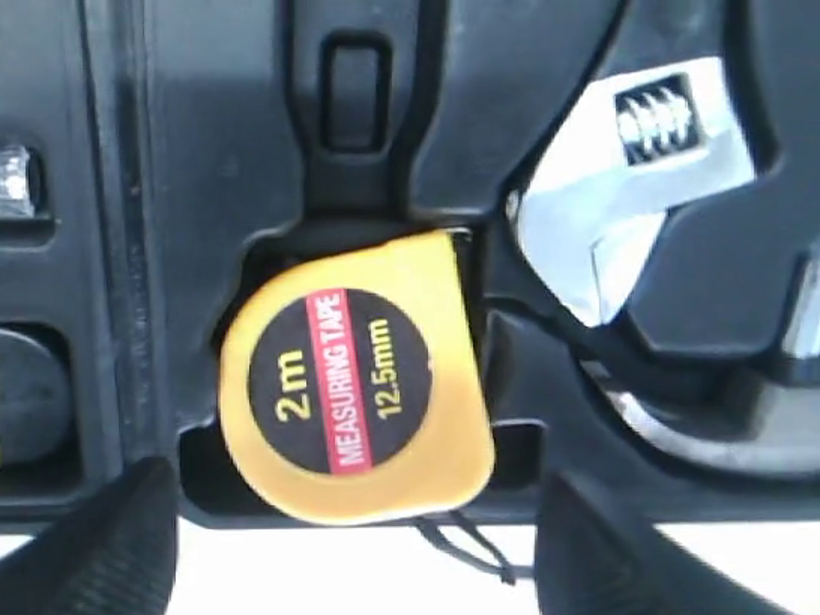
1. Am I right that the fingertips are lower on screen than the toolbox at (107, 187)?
Yes.
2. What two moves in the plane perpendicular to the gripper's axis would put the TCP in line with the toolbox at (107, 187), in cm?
It's 5 centimeters to the left and 5 centimeters up.
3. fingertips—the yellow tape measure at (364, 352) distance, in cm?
Estimated at 5 centimeters.
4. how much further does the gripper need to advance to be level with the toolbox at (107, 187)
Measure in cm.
Something like 5 centimeters.
